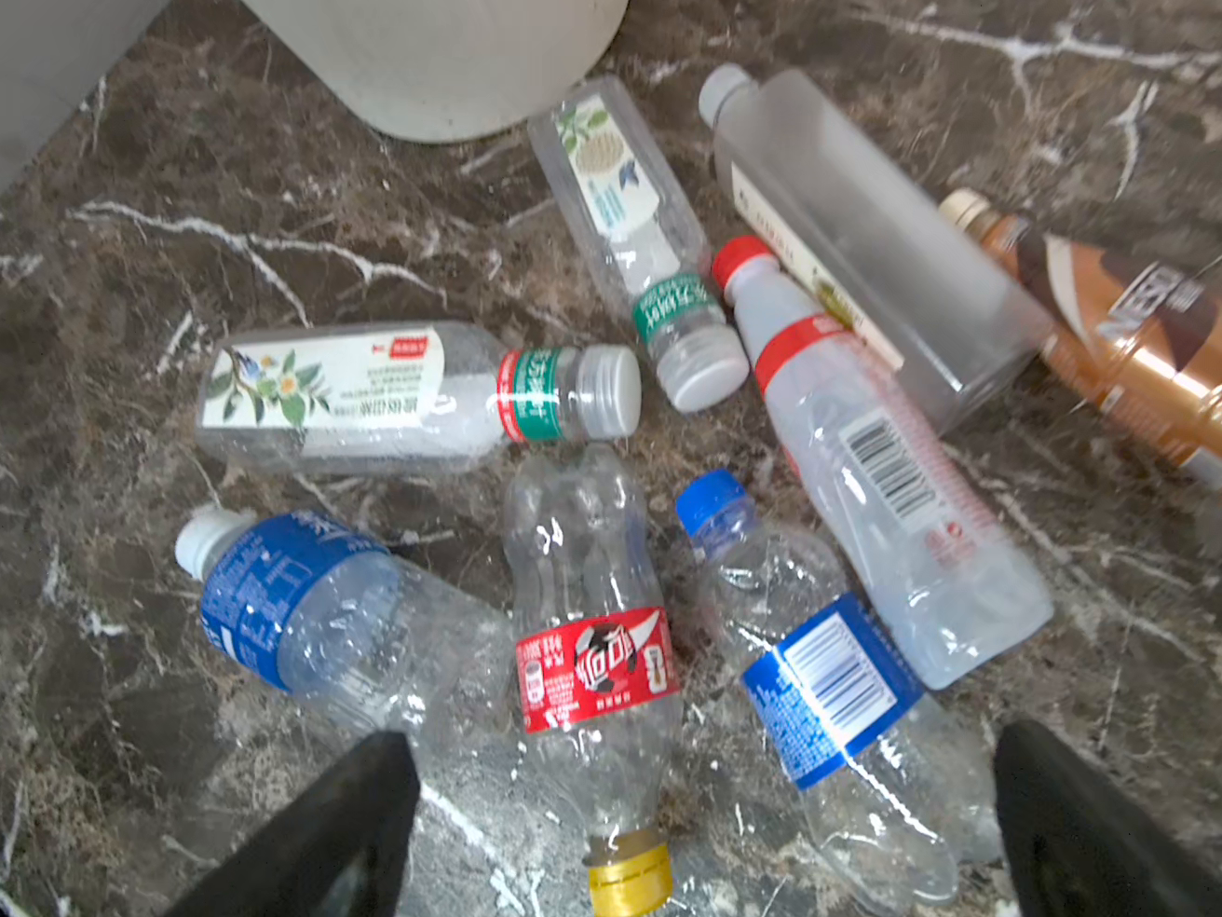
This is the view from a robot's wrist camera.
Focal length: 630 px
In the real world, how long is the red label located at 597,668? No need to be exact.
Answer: 0.06m
